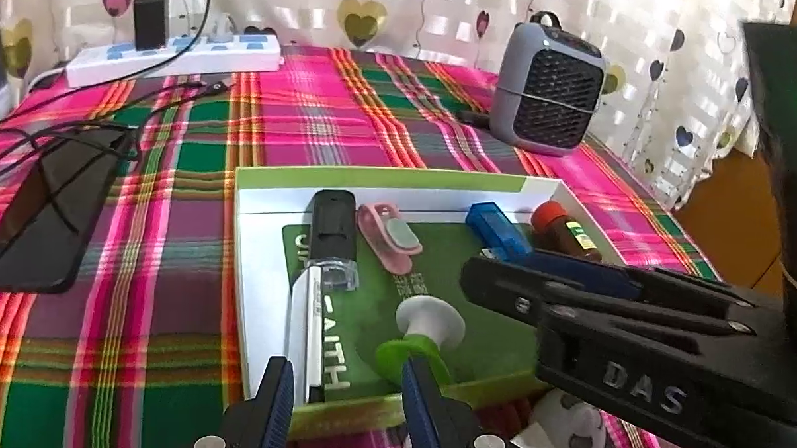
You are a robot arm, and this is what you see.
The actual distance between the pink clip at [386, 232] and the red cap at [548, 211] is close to 13 cm.
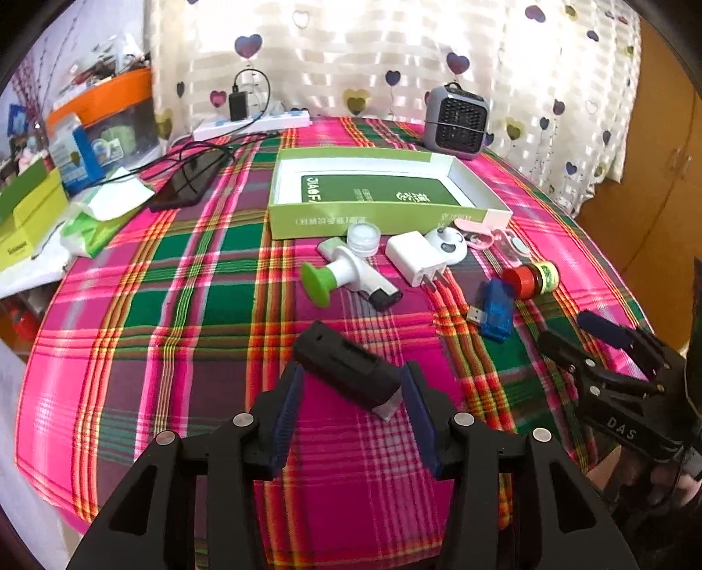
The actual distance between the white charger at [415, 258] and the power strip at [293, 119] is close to 46 cm.
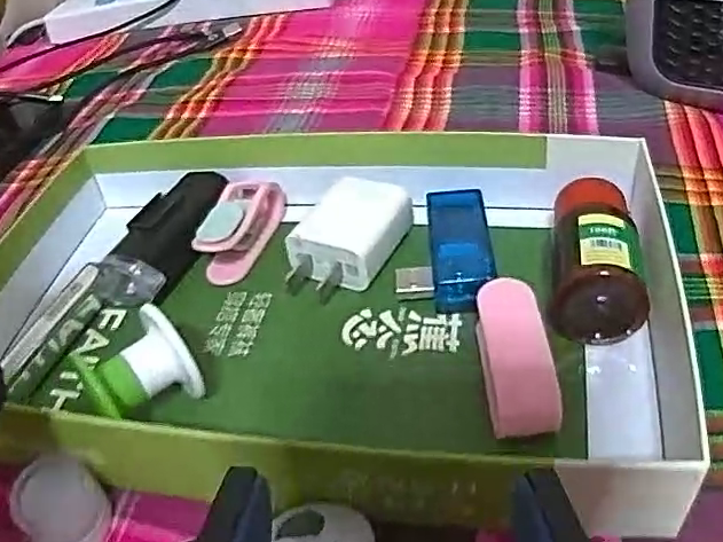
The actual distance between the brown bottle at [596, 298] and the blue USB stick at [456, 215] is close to 7 cm.
